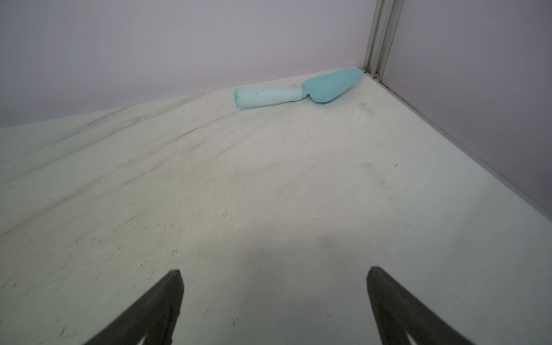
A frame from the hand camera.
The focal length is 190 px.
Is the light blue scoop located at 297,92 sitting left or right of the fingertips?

right

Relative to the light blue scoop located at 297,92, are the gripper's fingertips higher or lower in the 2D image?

lower

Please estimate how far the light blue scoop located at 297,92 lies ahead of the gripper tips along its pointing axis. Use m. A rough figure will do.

0.25 metres

